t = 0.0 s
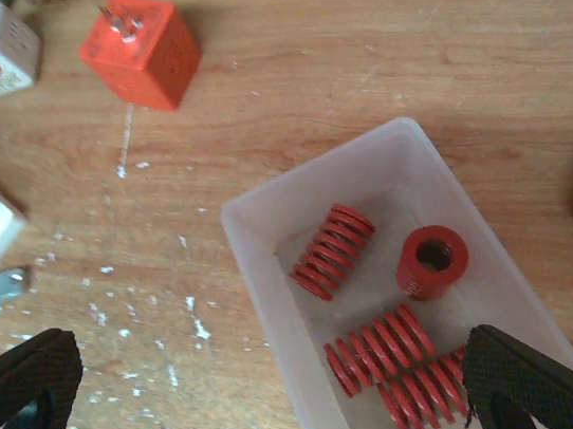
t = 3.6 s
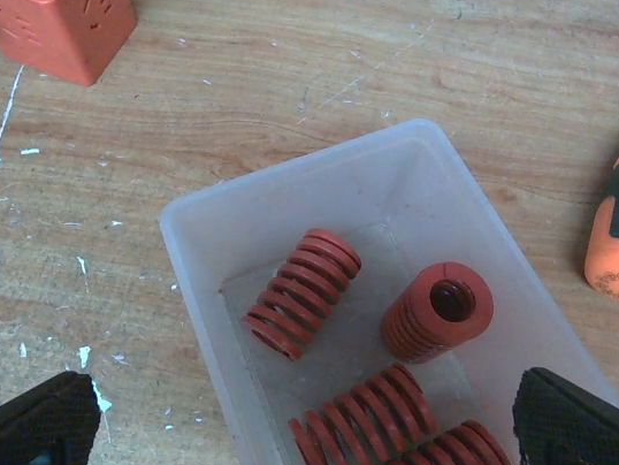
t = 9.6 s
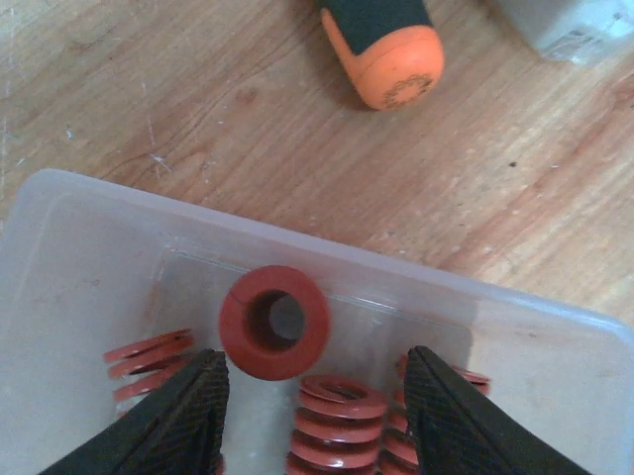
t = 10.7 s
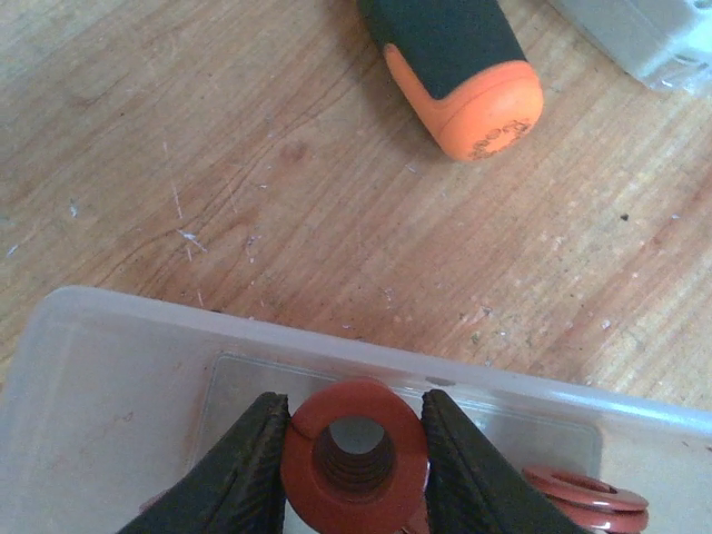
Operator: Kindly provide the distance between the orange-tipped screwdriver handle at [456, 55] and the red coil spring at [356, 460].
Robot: roughly 11.2 centimetres
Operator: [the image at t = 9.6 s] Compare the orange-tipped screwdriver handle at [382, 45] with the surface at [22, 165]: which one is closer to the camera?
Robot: the orange-tipped screwdriver handle at [382, 45]
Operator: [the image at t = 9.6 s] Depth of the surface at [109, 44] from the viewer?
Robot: roughly 17.5 centimetres
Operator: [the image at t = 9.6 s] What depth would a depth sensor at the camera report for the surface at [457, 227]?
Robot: roughly 15.5 centimetres
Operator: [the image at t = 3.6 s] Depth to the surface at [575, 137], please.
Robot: roughly 26.3 centimetres
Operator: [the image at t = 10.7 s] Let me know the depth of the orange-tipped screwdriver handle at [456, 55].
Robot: roughly 12.0 centimetres
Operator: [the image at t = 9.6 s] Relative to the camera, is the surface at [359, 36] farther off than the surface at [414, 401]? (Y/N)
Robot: Y
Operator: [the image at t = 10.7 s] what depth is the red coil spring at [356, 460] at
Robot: roughly 10.7 centimetres
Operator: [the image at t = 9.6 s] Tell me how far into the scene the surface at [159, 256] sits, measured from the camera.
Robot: roughly 15.0 centimetres
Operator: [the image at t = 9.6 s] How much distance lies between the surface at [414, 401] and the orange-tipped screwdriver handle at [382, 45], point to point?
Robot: roughly 11.2 centimetres
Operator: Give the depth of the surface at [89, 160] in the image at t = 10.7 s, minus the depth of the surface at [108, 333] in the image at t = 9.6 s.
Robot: 2.4 centimetres
